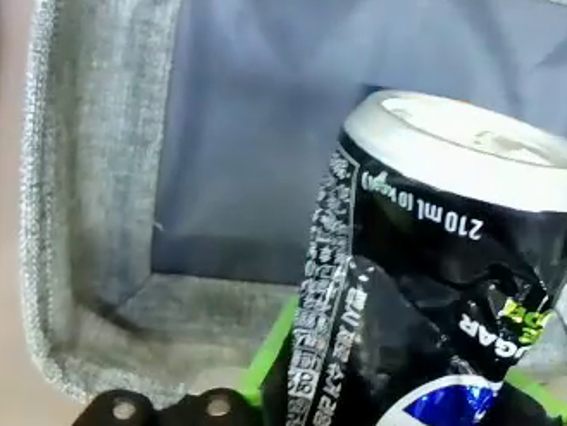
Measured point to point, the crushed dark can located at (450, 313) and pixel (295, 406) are 0.035 m apart.
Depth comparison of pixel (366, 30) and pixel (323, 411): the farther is pixel (366, 30).
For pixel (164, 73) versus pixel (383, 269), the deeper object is pixel (164, 73).
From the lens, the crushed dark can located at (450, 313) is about 0.096 m away.
